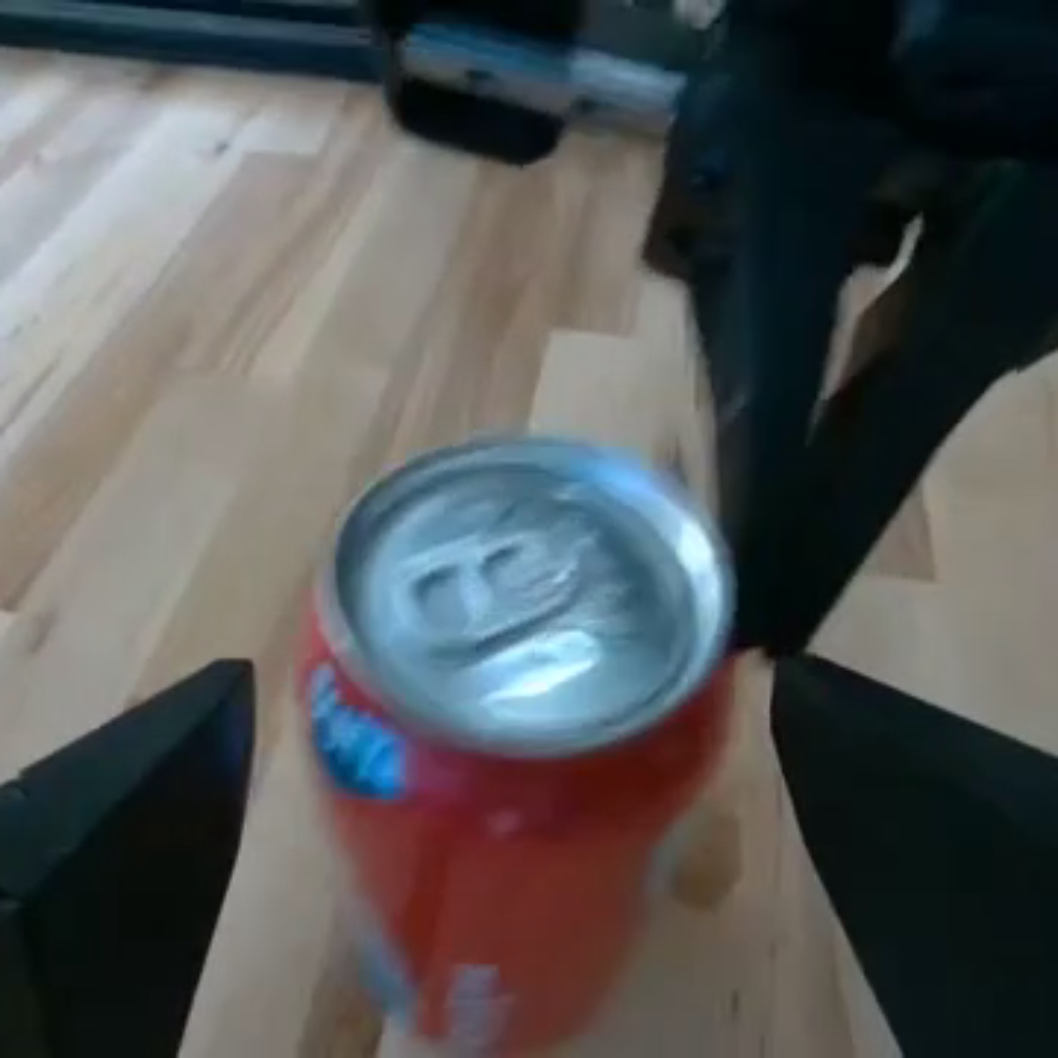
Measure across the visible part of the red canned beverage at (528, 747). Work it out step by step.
True size ≈ 5.5 cm
Edge pixels: (312, 737), (718, 756)
Size in pixels = √((718 - 312)² + (756 - 737)²) = 406 px
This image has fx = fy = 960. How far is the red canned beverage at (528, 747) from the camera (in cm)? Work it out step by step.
Distance = focal length · true size / size in pixels = 960 · 5.5 / 406 = 13.0 cm
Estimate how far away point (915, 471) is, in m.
0.138
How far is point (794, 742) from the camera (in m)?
0.101
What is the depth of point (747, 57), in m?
0.139
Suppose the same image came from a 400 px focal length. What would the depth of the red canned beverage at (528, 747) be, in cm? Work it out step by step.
Distance = focal length · true size / size in pixels = 400 · 5.5 / 406 = 5.4 cm
